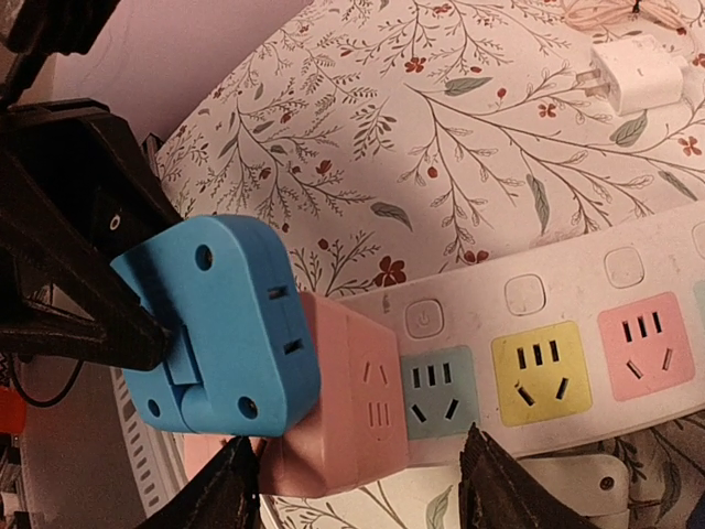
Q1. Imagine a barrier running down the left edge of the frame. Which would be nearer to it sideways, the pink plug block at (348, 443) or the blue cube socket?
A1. the blue cube socket

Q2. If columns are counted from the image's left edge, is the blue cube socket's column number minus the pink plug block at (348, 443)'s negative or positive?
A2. negative

